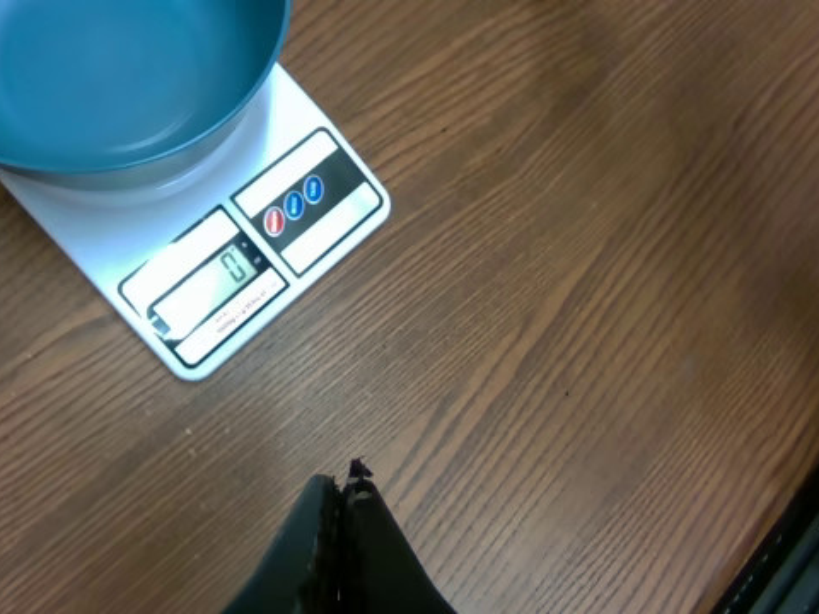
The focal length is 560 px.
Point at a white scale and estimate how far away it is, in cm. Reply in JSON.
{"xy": [198, 248], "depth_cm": 28.2}
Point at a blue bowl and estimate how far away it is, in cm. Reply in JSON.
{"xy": [62, 86], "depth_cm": 26.3}
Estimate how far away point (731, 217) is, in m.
0.383
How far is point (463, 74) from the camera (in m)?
0.356
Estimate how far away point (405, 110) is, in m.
0.343
